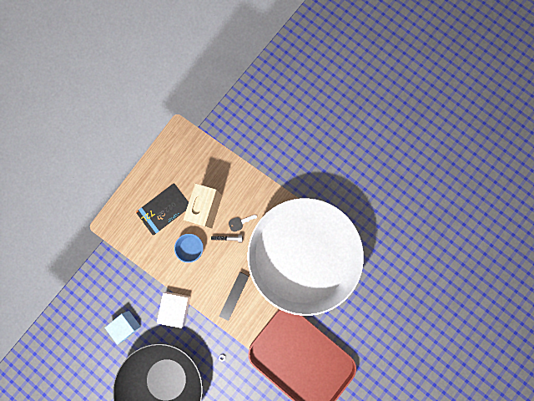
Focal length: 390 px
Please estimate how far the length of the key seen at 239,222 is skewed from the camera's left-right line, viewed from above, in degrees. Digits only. 21
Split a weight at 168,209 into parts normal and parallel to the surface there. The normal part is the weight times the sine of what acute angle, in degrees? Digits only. 90
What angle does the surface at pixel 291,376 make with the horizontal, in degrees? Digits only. 0
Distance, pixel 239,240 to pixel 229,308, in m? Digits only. 0.117
